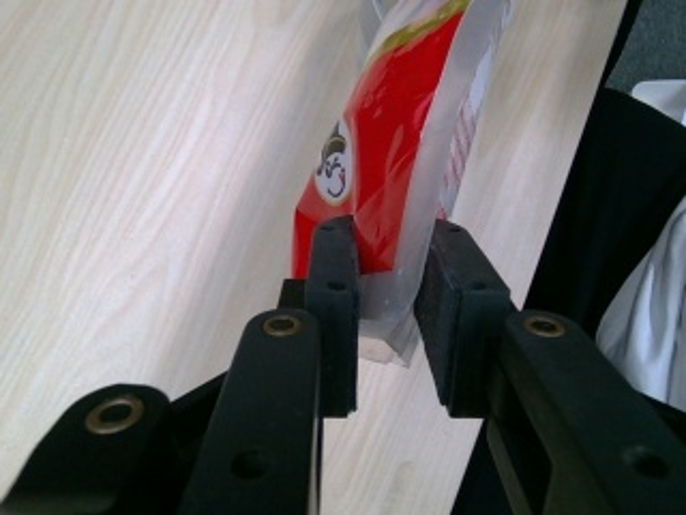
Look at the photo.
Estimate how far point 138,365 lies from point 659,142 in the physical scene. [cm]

Looks like 48.8 cm.

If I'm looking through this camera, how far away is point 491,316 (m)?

Close to 0.082 m.

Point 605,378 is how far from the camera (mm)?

About 62 mm.

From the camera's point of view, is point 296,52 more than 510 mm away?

No

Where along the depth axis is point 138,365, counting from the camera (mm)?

Looks like 307 mm.

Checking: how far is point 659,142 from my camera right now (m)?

0.433 m, roughly.

